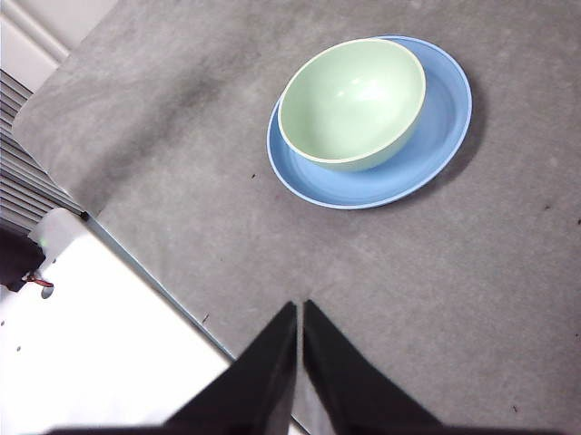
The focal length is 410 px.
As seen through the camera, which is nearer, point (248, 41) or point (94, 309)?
point (94, 309)

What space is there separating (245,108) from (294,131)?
13.1 centimetres

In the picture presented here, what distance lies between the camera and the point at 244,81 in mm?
517

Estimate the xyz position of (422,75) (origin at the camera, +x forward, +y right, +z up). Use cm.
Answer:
(34.5, 10.5, 11.8)

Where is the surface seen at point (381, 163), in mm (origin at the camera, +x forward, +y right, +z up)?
(394, 81, 51)

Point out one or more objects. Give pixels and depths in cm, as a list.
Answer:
- plate (440, 135): 37.9 cm

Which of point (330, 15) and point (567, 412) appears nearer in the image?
point (567, 412)

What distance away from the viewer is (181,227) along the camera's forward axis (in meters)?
0.456

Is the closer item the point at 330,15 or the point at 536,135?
the point at 536,135

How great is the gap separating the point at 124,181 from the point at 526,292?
0.455m

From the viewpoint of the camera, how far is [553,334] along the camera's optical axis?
29.1 cm

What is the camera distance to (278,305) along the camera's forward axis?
0.376m

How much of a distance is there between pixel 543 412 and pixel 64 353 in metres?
0.449

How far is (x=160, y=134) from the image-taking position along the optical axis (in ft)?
1.749

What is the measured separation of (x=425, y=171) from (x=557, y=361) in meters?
0.176

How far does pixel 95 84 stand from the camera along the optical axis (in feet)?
2.081

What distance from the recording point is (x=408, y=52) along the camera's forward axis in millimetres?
359

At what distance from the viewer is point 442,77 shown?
1.303 ft
